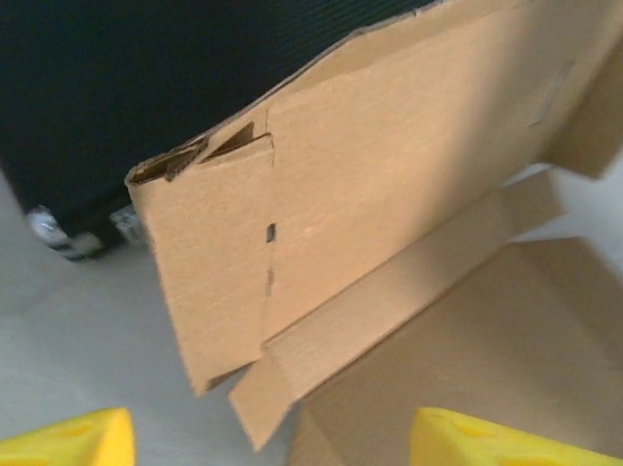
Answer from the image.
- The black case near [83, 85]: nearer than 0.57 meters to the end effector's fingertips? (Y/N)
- Y
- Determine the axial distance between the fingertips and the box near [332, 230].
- 0.108 meters
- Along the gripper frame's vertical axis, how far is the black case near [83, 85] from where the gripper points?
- 0.054 meters up
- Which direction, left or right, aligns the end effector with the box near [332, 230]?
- right
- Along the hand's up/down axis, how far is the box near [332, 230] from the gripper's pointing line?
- 0.003 meters up
